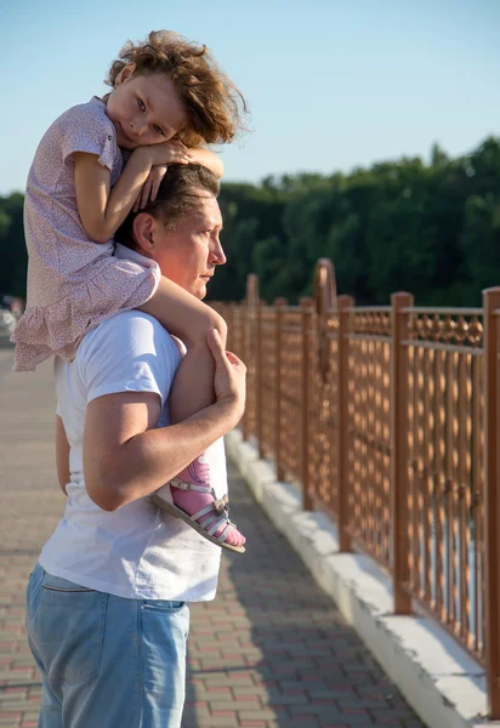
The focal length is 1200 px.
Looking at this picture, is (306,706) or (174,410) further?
(306,706)

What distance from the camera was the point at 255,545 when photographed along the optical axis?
8.59 meters

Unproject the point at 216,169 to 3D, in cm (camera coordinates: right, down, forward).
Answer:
(-6, -38, 234)

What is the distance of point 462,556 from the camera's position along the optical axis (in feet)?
14.1

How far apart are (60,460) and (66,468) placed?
22mm

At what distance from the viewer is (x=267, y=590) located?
277 inches

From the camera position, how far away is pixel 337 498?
7.12m

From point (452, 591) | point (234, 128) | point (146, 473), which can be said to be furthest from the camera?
point (452, 591)

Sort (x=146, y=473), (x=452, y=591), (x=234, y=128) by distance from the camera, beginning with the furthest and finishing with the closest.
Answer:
(x=452, y=591) > (x=234, y=128) > (x=146, y=473)

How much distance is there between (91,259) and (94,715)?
2.58ft

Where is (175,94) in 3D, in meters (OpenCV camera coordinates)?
(-0.14, -0.51, 2.26)

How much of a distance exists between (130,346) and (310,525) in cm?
627

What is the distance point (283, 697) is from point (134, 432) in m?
3.30

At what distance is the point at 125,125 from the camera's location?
2281mm

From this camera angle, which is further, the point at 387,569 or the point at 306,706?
the point at 387,569

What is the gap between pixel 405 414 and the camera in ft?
17.5

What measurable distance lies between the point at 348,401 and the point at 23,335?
193 inches

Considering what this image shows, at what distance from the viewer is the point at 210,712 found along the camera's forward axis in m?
4.76

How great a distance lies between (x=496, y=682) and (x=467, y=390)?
99 cm

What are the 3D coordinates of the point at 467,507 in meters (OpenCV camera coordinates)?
(0.77, 0.51, 4.23)

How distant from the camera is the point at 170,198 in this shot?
221 centimetres

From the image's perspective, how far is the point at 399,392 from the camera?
5387 millimetres

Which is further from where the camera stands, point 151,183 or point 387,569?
point 387,569
